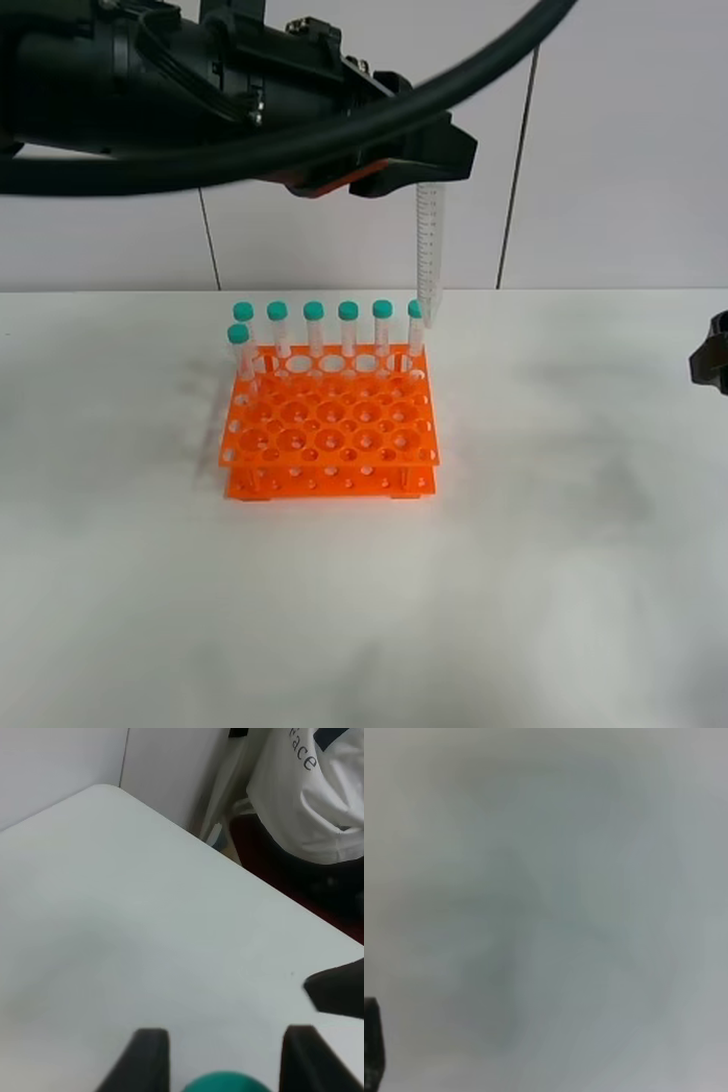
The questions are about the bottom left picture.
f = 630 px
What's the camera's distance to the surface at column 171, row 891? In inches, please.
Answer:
Looks like 24.4 in.
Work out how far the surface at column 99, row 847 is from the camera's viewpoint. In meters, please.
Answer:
Around 0.638 m.
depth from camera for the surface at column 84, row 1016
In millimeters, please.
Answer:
About 490 mm.
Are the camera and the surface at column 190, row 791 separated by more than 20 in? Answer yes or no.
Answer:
Yes
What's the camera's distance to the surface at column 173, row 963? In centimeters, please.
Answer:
The camera is 55.2 cm from the surface at column 173, row 963.
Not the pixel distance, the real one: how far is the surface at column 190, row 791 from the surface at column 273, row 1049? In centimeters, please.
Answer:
Around 52.2 cm.
